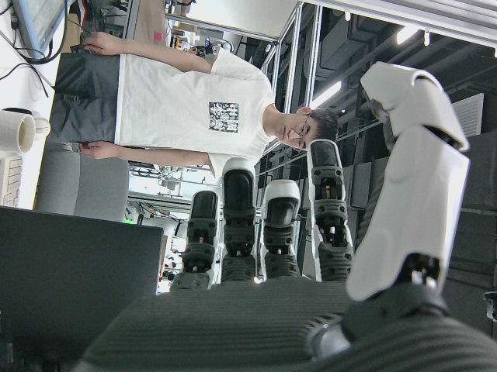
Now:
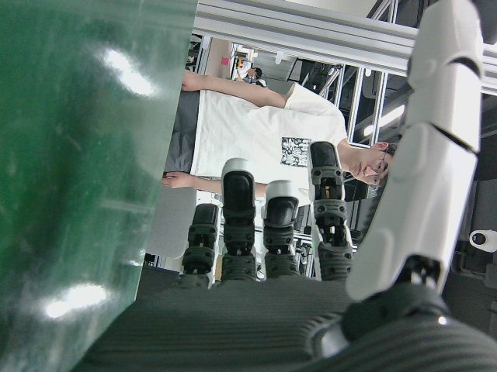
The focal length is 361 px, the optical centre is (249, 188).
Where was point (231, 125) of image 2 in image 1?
[154, 90]
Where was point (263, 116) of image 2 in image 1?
[189, 81]
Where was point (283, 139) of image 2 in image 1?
[210, 104]
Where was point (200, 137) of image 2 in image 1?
[122, 103]
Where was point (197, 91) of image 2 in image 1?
[117, 55]
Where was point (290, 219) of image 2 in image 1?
moved
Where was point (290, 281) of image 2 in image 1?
on the gripper
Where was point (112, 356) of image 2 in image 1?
on the gripper
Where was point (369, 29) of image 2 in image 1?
out of view
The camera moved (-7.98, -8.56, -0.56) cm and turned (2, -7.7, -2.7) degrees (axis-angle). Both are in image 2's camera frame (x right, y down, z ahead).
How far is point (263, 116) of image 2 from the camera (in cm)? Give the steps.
Match in image 1: (189, 81)
Lens distortion: small
Without the rotation = (189, 81) rotated by (-2, 7.7, 2.7) degrees = (243, 94)
Disparity in y = 94 - 116 = -22 px
Pixels from centre = 94 - 188 = -94 px
Depth = (focal length * move down - pixels from centre * move ahead) / disparity = (361 * (-8.56) - (-94) * (-0.56)) / (-22) = (-3090.16 - 52.64) / (-22) = -3142.8 / (-22) = 142.9 cm
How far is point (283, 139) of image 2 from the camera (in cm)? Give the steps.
Match in image 1: (210, 104)
Lens distortion: small
Without the rotation = (210, 104) rotated by (-2, 7.7, 2.7) degrees = (262, 117)
Disparity in y = 117 - 139 = -22 px
Pixels from centre = 117 - 188 = -71 px
Depth = (focal length * move down - pixels from centre * move ahead) / disparity = (361 * (-8.56) - (-71) * (-0.56)) / (-22) = (-3090.16 - 39.76) / (-22) = -3129.92 / (-22) = 142.3 cm
